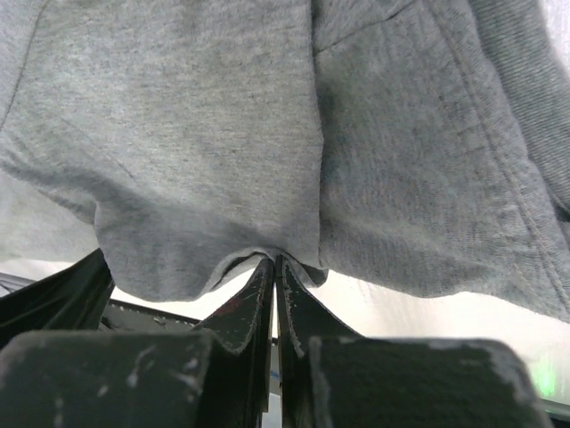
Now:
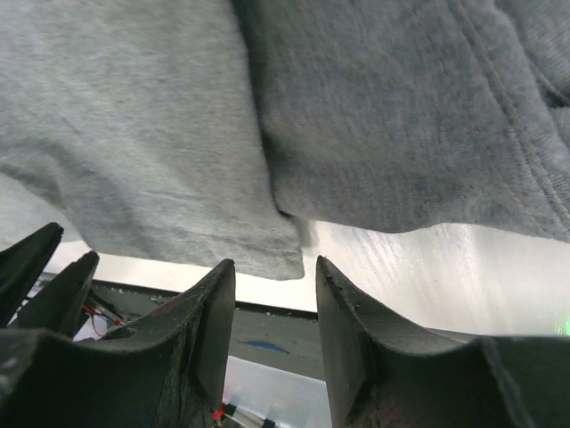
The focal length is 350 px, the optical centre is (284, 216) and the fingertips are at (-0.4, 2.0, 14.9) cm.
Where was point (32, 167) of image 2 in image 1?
[80, 199]
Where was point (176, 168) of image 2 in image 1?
[227, 218]
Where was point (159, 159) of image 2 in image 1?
[211, 209]
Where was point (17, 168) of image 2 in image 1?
[67, 199]
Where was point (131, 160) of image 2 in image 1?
[180, 206]
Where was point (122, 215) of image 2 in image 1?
[150, 250]
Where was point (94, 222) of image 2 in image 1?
[119, 253]
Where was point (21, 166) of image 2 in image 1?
[71, 198]
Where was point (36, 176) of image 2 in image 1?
[84, 207]
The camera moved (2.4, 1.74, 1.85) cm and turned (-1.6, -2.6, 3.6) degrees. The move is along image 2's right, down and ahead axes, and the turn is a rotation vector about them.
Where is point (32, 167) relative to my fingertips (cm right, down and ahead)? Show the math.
Same point in image 1: (80, 199)
Lens distortion: small
With the camera's turn undone = (80, 199) rotated by (1.6, 2.6, -3.6) degrees = (100, 202)
Disparity in x = 100 - 32 = 68 px
Pixels from centre = 100 - 284 = -184 px
Depth = (focal length × move right - pixels from centre × move ahead) / disparity = (350 × 2.4 - (-184) × 1.85) / 68 = (840 - (-340.4)) / 68 = 1180.4 / 68 = 17.4 cm
Right of the camera ≈ -12.7 cm
Down from the camera ≈ -2.5 cm
From the fingertips = (right, down, depth) - fingertips = (-12.7, -2.5, 17.4) - (-0.4, 2.0, 14.9) = (-12.3, -4.5, 2.5) cm
Would the fingertips close on that exact spot? no
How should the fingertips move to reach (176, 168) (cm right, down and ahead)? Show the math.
Same point in image 1: (227, 218)
Lens distortion: small
With the camera's turn undone = (227, 218) rotated by (1.6, 2.6, -3.6) degrees = (243, 211)
Disparity in x = 243 - 176 = 67 px
Pixels from centre = 243 - 284 = -41 px
Depth = (focal length × move right - pixels from centre × move ahead) / disparity = (350 × 2.4 - (-41) × 1.85) / 67 = (840 - (-75.85)) / 67 = 915.85 / 67 = 13.7 cm
Right of the camera = (x - centre x) × depth / focal length = (176 - 284) × 13.7 / 350 = -4.2 cm
Down from the camera = (y - centre y) × depth / focal length = (168 - 216) × 13.7 / 350 = -1.9 cm
From the fingertips = (right, down, depth) - fingertips = (-4.2, -1.9, 13.7) - (-0.4, 2.0, 14.9) = (-3.8, -3.9, -1.2) cm
Would the fingertips close on that exact spot? no
